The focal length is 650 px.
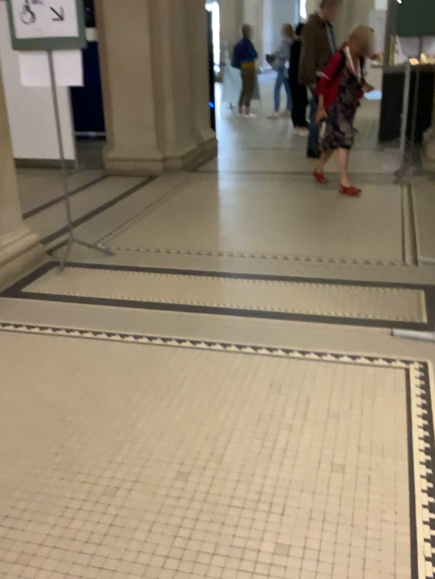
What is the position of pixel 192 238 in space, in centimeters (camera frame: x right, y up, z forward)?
(-19, 38, 495)

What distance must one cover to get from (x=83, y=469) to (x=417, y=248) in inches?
120

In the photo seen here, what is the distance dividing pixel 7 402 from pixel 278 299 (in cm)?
173

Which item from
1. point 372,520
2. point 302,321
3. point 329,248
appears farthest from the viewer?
point 329,248

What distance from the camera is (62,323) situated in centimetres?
361

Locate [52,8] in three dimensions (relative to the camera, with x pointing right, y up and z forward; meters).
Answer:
(-1.03, 1.77, 4.09)

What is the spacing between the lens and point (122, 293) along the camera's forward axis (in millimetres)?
4035

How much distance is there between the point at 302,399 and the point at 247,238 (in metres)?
2.27

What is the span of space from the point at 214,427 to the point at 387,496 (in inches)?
28.7

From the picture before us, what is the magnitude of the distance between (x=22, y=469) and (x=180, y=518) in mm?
646

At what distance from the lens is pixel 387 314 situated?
364cm

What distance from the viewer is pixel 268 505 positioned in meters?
2.17

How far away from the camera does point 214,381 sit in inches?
117

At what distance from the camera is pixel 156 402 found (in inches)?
110

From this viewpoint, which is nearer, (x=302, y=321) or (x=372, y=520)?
(x=372, y=520)

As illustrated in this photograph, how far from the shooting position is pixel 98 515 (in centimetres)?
213

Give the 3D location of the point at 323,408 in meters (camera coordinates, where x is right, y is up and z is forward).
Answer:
(0.44, -0.50, 2.73)

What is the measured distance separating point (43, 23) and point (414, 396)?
125 inches

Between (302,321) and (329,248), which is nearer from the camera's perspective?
(302,321)

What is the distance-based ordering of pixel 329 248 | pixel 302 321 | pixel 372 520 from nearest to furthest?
pixel 372 520
pixel 302 321
pixel 329 248

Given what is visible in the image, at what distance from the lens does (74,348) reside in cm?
332

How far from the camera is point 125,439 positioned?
2.54m
